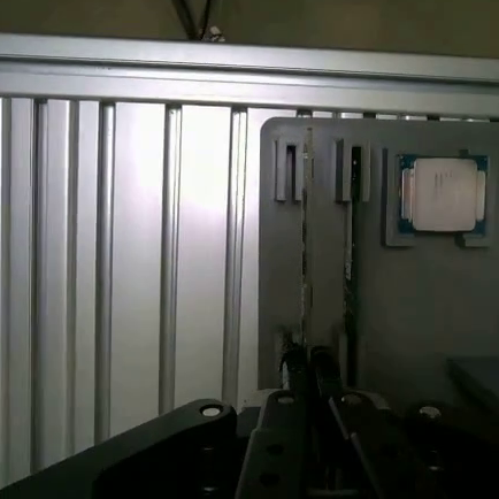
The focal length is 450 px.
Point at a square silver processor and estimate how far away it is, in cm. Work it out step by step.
Location: (444, 189)
Opposite edges: (400, 193), (484, 195)
Apparent span = sqrt((484 - 400)^2 + (195 - 193)^2) = 84 px
True span ≈ 4.9 cm
Distance from the camera = focal length * true span / apparent span = 450 * 4.9 / 84 = 26.2 cm
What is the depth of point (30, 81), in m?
0.264
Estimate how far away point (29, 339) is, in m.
0.272
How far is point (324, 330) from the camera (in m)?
0.268
